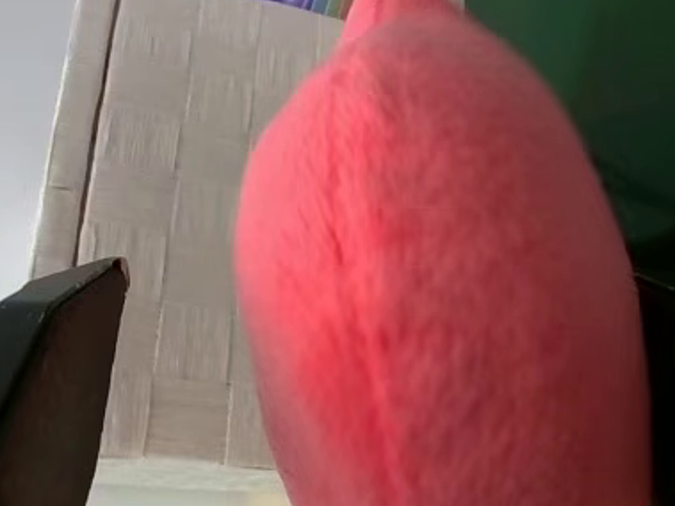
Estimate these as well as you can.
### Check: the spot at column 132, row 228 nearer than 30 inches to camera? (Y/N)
Y

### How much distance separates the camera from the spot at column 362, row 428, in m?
around 0.068 meters

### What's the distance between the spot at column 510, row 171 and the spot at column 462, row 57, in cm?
around 1.5 centimeters

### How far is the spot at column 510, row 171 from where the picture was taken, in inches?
around 2.7 inches

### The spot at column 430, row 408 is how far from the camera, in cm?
around 6.6 centimeters

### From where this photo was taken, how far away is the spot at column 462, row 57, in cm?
around 7.7 centimeters

